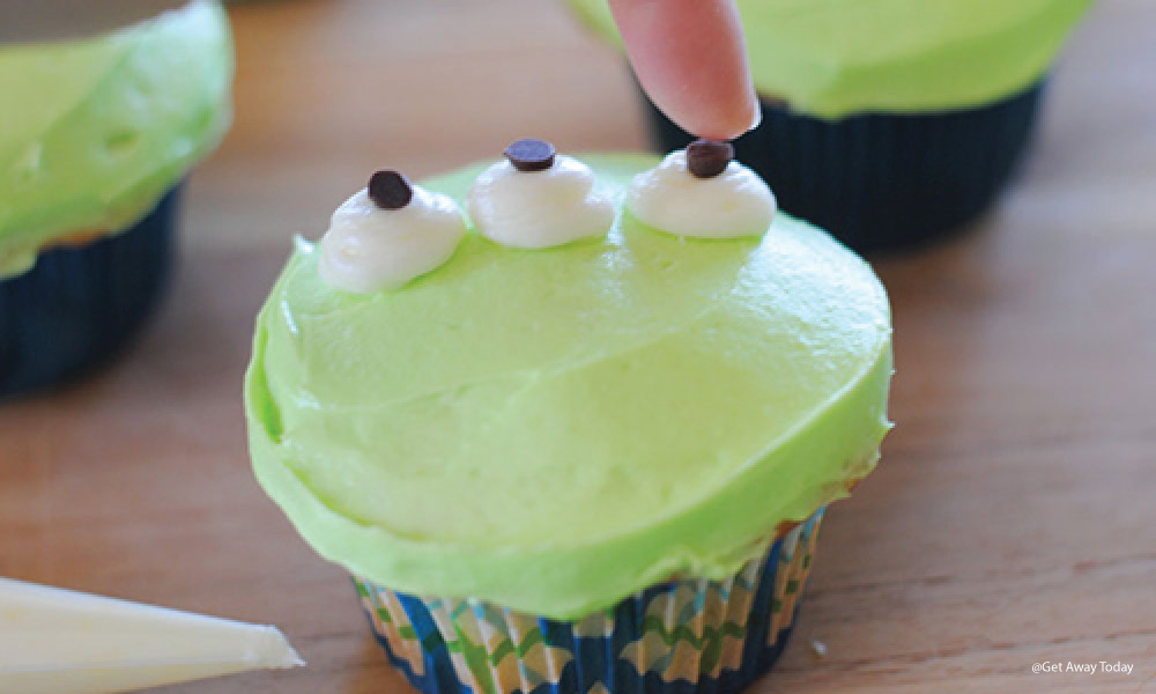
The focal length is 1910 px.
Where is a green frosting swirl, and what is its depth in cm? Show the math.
Pixel: (569, 405)
Edge pixels: (250, 447), (888, 368)
Apparent size = sqrt((888 - 250)^2 + (447 - 368)^2) = 643 px
Real size: about 7.3 cm
Depth = focal length * real size / apparent size = 1910 * 7.3 / 643 = 21.7 cm
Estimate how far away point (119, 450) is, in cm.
28.8
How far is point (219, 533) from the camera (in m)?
0.269
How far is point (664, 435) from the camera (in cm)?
21.3
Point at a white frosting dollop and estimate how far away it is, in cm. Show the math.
Pixel: (539, 205)
Edge pixels: (466, 204), (613, 206)
Apparent size = sqrt((613 - 466)^2 + (206 - 204)^2) = 147 px
Real size: about 1.8 cm
Depth = focal length * real size / apparent size = 1910 * 1.8 / 147 = 23.4 cm
